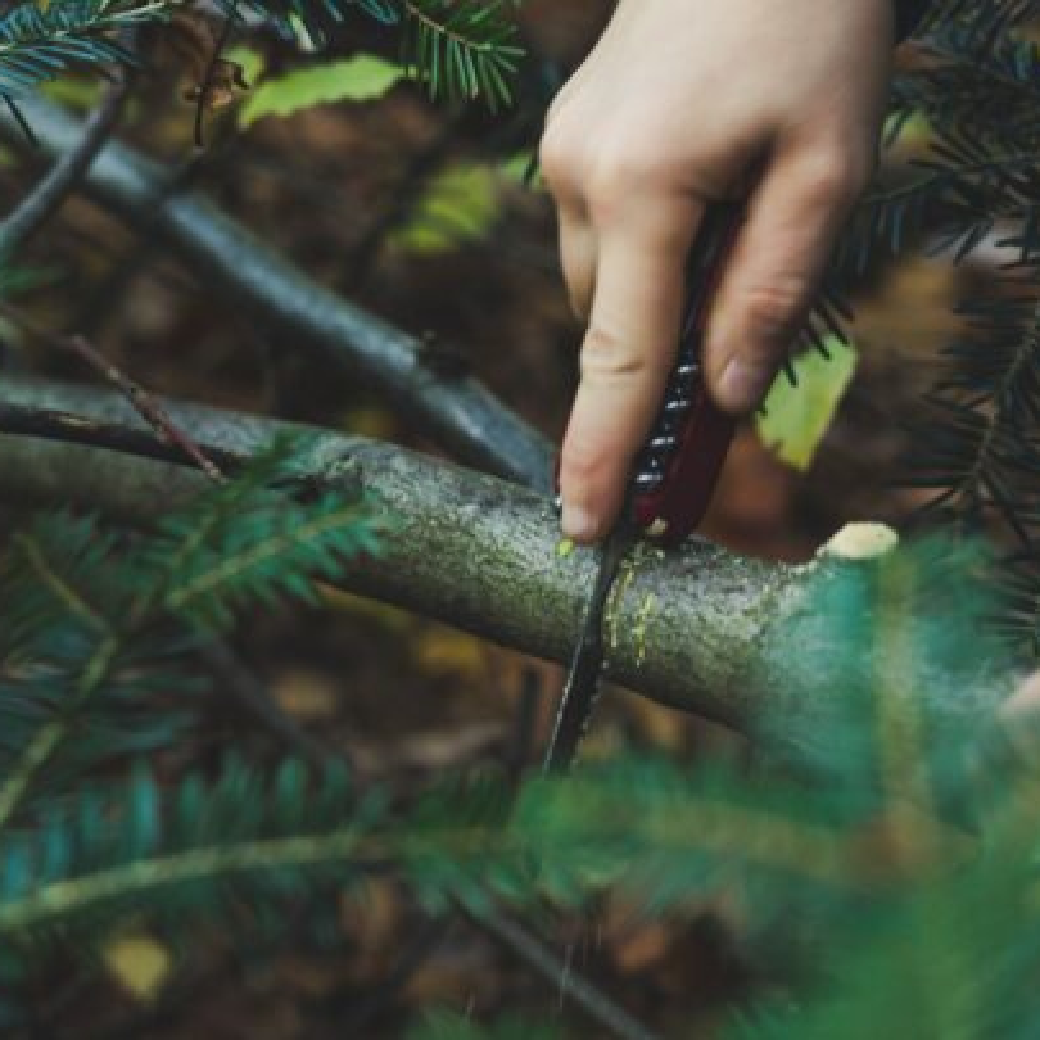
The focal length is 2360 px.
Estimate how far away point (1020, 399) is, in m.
0.66
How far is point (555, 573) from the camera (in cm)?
58.2
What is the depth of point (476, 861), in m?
0.42
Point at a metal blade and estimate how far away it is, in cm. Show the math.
Location: (586, 656)
Edge pixels: (558, 771), (622, 525)
Span in pixels = √((622 − 558)² + (771 − 525)²) = 254 px
True span ≈ 6.2 cm
Depth = focal length × true span / span in pixels = 2360 × 6.2 / 254 = 57.6 cm
